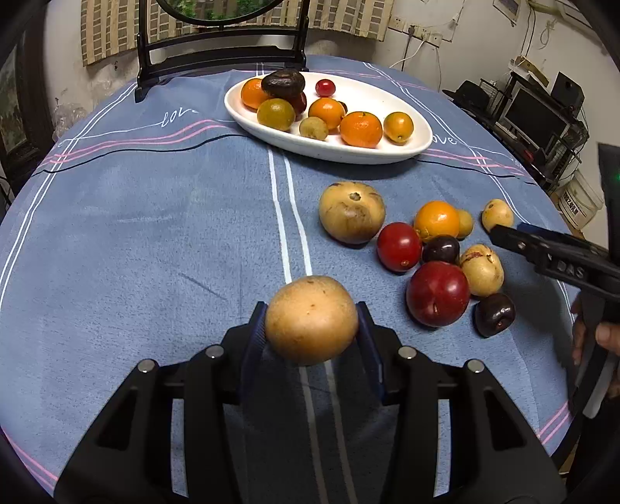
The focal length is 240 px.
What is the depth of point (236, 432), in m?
0.084
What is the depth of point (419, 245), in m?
0.141
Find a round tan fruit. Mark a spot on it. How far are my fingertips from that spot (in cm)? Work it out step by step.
Where the fingertips would meet: pixel (309, 308), depth ≈ 13.1 cm
Round tan fruit: pixel (310, 319), depth ≈ 9.6 cm
Ahead = object depth − fingertip depth = 9.6 − 13.1 = -3.5 cm
Right of the fingertips ≈ 0.1 cm
Down from the fingertips ≈ -0.4 cm
Total distance = √(ahead² + right² + down²) = √((-3.5)² + 0.1² + (-0.4)²) = 3.5 cm
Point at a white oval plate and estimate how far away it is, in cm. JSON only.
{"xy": [358, 95], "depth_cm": 32.0}
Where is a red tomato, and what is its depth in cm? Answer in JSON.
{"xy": [399, 245], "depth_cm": 13.8}
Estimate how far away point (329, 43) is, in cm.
82.3
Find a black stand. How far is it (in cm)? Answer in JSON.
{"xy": [293, 56], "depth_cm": 39.8}
